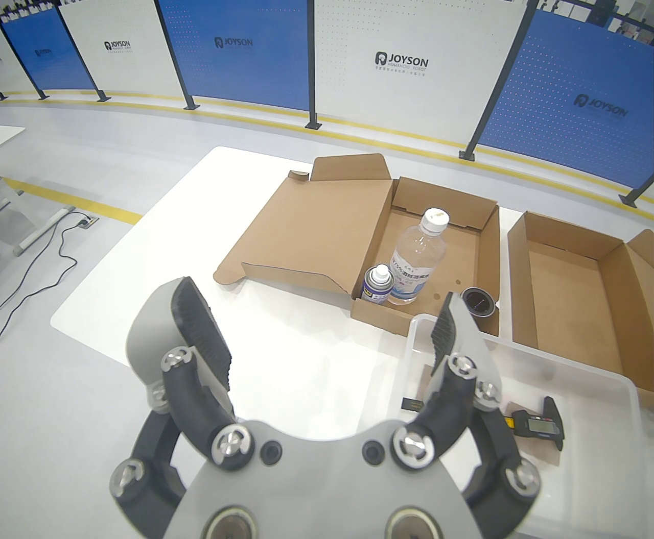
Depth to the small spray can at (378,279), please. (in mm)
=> Approx. 339 millimetres.
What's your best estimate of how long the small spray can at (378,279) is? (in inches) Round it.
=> Approx. 2 inches.
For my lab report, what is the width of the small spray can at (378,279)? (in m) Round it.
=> Approx. 0.04 metres.
